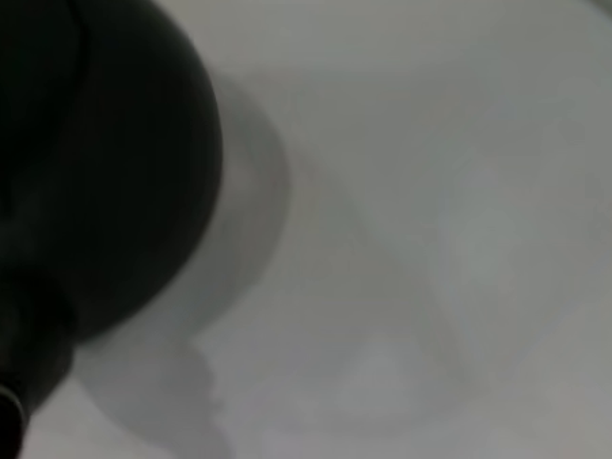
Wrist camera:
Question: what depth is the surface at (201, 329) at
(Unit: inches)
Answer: It's 10.1 in away.

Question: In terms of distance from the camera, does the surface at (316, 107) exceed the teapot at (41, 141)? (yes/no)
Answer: Yes

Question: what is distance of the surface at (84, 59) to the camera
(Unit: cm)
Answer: About 21.5 cm from the camera.

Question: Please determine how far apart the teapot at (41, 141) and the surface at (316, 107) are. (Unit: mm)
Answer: Just about 118 mm.

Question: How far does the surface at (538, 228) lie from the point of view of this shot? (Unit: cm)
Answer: Close to 27.0 cm.

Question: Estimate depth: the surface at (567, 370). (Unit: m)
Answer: Looks like 0.247 m.

